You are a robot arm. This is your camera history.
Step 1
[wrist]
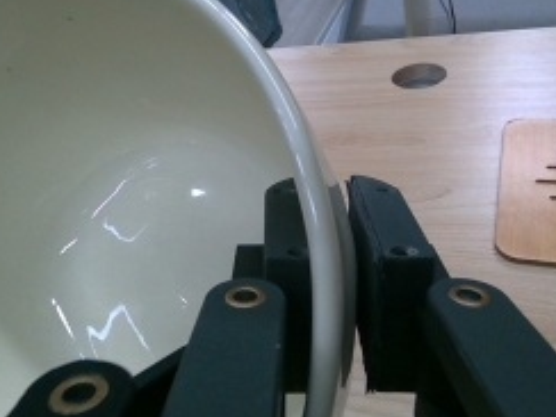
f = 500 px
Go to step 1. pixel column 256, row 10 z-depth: 200.0 centimeters
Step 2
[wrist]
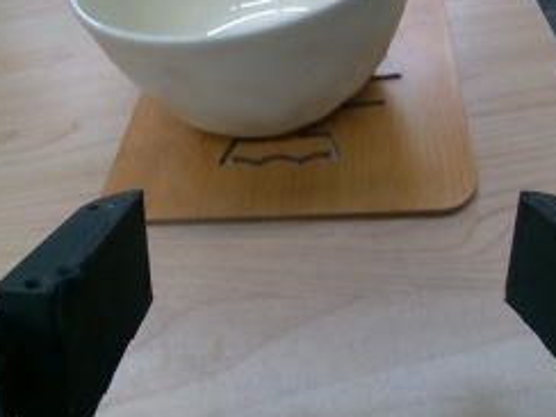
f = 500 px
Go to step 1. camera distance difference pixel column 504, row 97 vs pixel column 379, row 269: 31.8 centimeters
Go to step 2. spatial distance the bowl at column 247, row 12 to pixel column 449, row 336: 16.7 centimeters
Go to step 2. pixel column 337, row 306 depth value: 15.3 centimeters
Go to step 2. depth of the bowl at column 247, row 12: 22.8 centimeters
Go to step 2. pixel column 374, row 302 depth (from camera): 15.2 centimeters
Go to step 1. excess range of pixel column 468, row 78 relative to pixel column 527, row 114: 5.8 centimeters
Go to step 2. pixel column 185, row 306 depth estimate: 16.4 centimeters
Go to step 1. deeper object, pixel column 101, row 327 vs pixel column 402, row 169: pixel column 402, row 169
